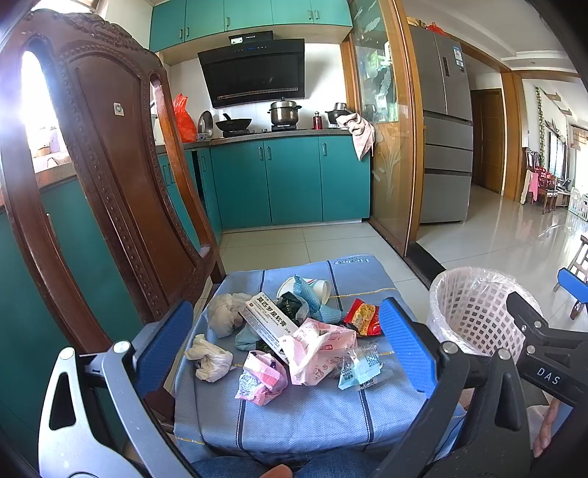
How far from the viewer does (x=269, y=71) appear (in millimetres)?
1566

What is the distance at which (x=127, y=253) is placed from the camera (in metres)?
0.23

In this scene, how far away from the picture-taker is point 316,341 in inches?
10.47

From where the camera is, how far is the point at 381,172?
4.977 ft

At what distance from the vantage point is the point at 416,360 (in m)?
0.07

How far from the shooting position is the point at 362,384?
246mm

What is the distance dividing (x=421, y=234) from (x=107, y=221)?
6.284 ft

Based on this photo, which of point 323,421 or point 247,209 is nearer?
point 323,421

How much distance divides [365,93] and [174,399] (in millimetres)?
2095

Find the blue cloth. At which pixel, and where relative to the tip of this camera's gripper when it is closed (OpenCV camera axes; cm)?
[294,412], offset (1.3, 19.1, 9.6)

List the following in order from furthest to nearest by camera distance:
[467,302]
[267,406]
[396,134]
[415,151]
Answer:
[396,134] > [415,151] > [467,302] > [267,406]

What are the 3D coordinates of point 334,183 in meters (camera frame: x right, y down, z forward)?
(0.395, -0.417, 1.708)

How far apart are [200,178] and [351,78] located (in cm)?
164.3

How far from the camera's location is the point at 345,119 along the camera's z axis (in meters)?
1.57

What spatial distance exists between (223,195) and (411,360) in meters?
1.76

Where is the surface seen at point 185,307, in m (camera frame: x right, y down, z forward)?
(-0.047, 0.034, 0.097)

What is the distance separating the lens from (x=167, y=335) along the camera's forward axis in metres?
0.08

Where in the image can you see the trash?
(294, 331)

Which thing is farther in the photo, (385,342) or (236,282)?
(236,282)
